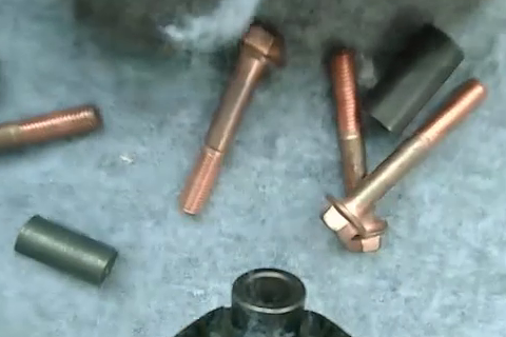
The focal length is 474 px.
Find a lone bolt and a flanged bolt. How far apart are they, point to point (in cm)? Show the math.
Lone bolt: at (229, 113), depth ≈ 17.0 cm
Flanged bolt: at (405, 166), depth ≈ 16.9 cm
Offset across the image ≈ 6.6 cm
Depth offset = 17.0 - 16.9 = 0.1 cm
Total distance = √(offset across the image² + depth offset²) = √(6.6² + 0.1²) = 6.6 cm
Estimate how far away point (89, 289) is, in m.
0.21
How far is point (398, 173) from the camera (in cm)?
16.9
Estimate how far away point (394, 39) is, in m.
0.17
